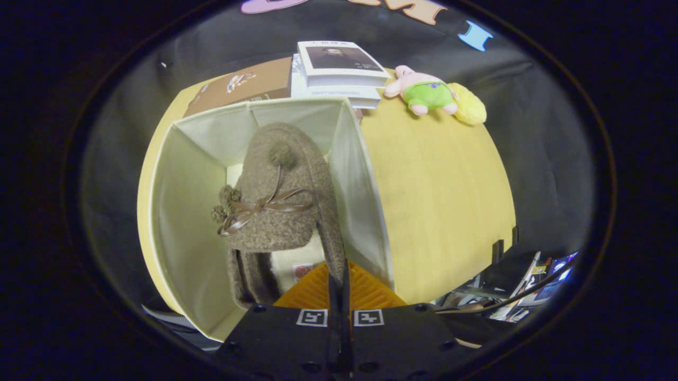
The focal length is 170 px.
Camera distance of the surface at (x=482, y=174) in centimeters? Return JSON.
Answer: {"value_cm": 40.2}
Which has the larger depth value, the plush toy at (x=431, y=96) or the brown felt shoe at (x=278, y=200)? Return JSON.
Answer: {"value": "plush toy"}
At what distance from the camera does the brown carton at (x=246, y=84) appear in centimeters? Return JSON.
Answer: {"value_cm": 25.4}
